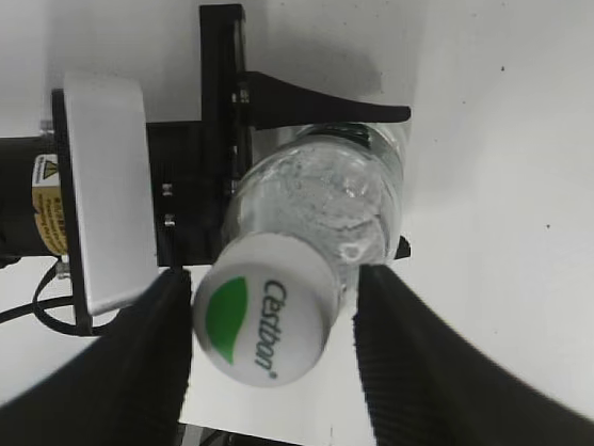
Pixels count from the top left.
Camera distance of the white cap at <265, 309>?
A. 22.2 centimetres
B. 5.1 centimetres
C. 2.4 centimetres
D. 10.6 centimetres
D
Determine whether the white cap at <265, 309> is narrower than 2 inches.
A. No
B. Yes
B
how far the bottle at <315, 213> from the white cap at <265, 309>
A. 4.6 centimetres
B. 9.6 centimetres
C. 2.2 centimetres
A
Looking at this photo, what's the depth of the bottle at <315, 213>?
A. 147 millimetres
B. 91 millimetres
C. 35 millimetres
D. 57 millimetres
A
